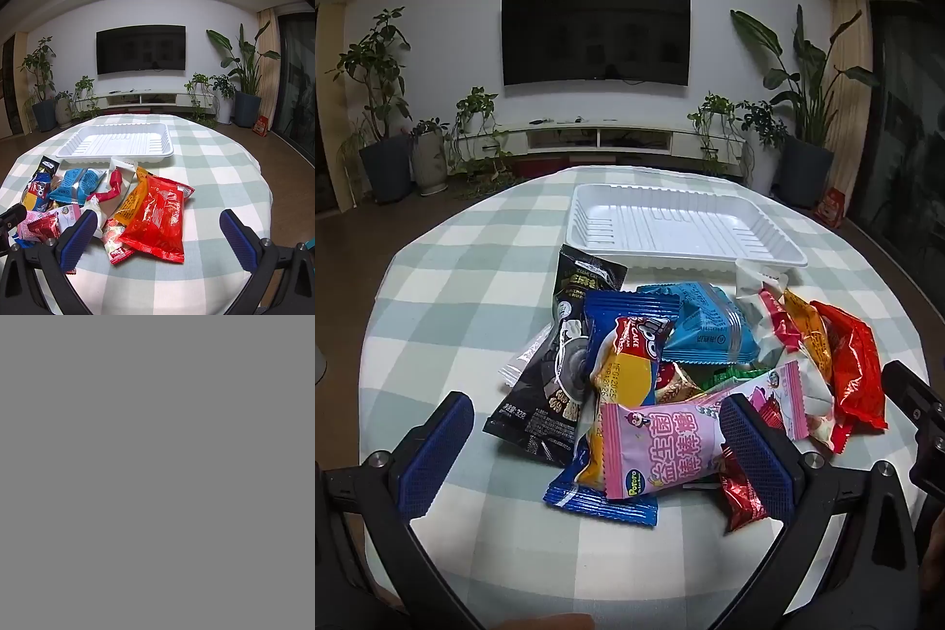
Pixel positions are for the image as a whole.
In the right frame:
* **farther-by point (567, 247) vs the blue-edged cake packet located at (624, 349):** 81 mm
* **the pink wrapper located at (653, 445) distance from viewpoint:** 151 mm
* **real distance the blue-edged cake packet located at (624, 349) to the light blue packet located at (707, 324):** 71 mm
